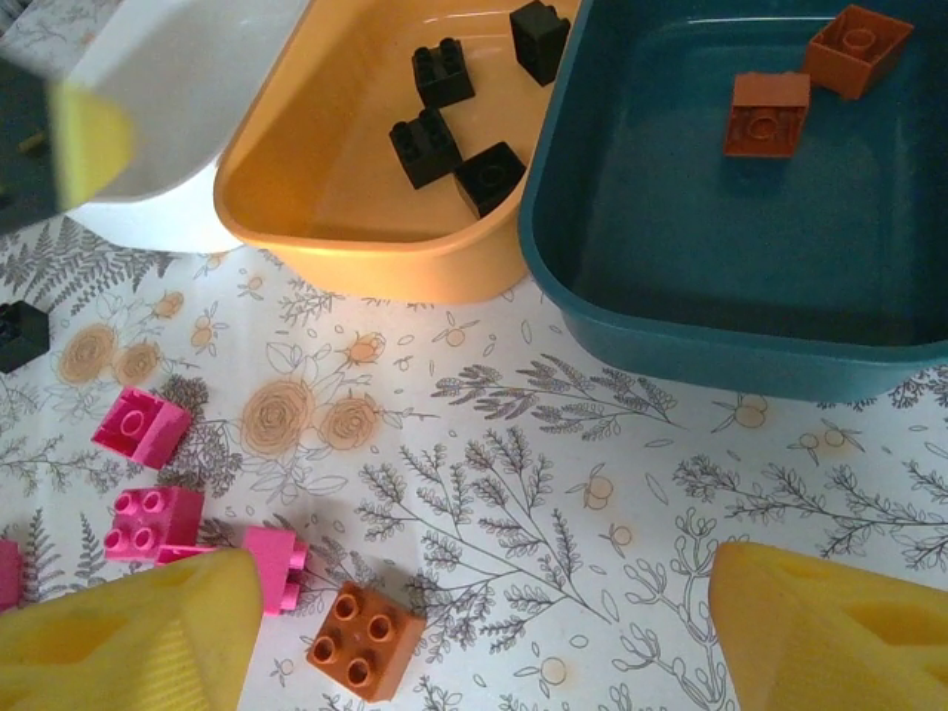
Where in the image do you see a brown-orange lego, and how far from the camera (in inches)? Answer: (363, 642), 8 inches
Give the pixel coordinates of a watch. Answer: This photo doesn't show any watch.
